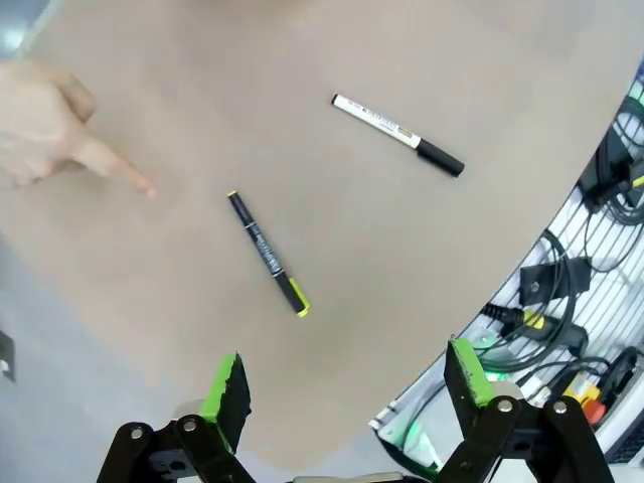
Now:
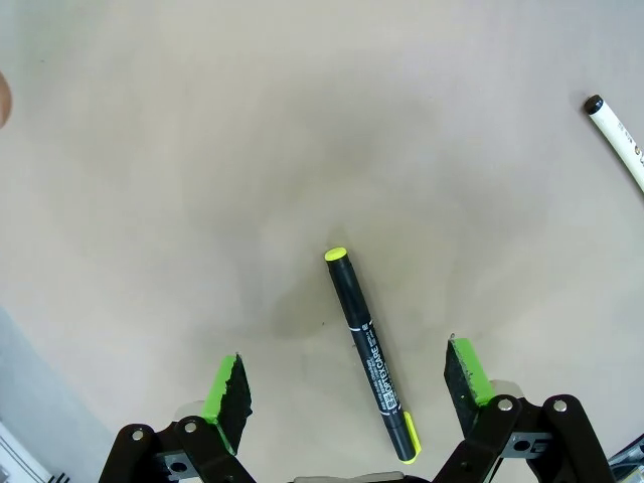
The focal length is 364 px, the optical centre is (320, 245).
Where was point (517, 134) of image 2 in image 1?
[298, 124]
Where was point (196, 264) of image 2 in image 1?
[171, 216]
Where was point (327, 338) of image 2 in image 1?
[237, 239]
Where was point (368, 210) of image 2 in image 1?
[242, 172]
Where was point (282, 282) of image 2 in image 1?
[211, 214]
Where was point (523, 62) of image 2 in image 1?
[295, 93]
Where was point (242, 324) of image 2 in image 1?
[196, 243]
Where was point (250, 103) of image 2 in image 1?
[186, 138]
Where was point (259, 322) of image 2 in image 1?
[204, 239]
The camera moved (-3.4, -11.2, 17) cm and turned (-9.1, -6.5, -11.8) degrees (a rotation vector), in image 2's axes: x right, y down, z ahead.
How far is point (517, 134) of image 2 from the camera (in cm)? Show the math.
Same point in image 1: (298, 124)
Lens distortion: too large to triangulate
Depth by eye ≈ 12.3 cm
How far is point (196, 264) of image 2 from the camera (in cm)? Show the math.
Same point in image 1: (171, 216)
Lens distortion: too large to triangulate
Depth by eye ≈ 15.9 cm
